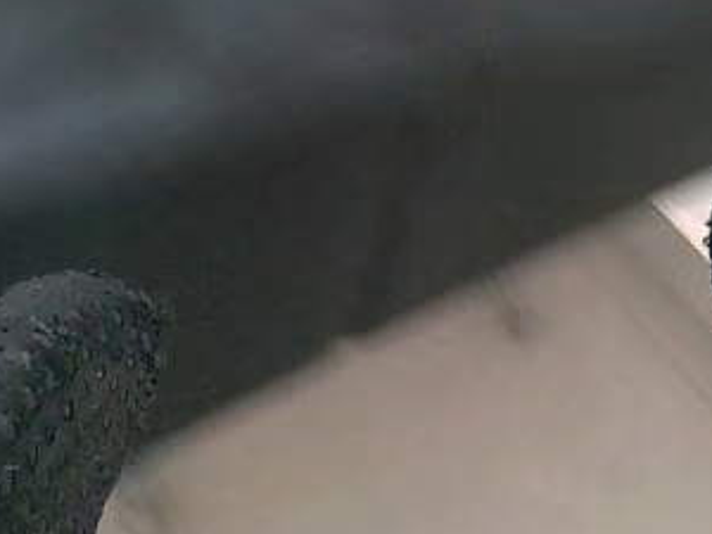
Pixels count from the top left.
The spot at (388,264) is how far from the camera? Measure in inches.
10.4 inches.
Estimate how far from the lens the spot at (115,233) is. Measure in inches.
7.6 inches.
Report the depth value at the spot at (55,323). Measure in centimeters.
8.3 centimeters.
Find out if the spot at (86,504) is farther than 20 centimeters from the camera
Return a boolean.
False
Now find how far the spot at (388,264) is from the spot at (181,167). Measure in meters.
0.086 meters.
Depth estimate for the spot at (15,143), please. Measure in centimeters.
17.4 centimeters.
